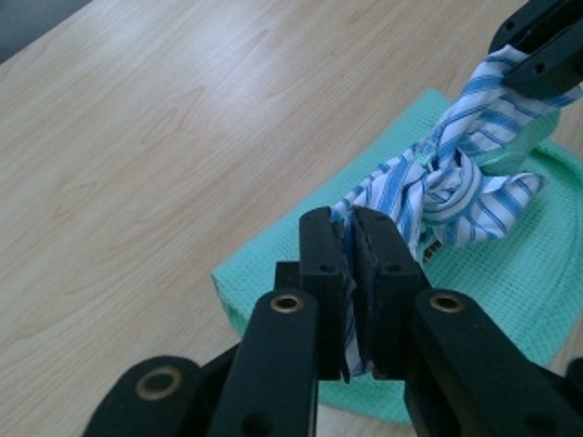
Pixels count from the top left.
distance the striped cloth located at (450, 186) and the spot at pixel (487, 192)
A string stretched from the striped cloth located at (450, 186) to the spot at pixel (487, 192) would measure 1.8 centimetres.
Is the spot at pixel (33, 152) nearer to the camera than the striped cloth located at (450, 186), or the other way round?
Weighing the striped cloth located at (450, 186) against the spot at pixel (33, 152) for camera distance, the nearer is the striped cloth located at (450, 186).
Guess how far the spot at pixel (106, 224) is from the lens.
The spot at pixel (106, 224) has a depth from the camera of 23.5 centimetres.
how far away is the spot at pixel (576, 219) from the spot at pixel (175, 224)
In the real scene, the spot at pixel (175, 224) and the spot at pixel (576, 219) are separated by 20.7 centimetres, point to point.
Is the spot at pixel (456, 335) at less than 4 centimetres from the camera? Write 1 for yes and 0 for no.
0
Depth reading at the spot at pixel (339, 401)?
From the lens, the spot at pixel (339, 401) is about 16.3 centimetres away.
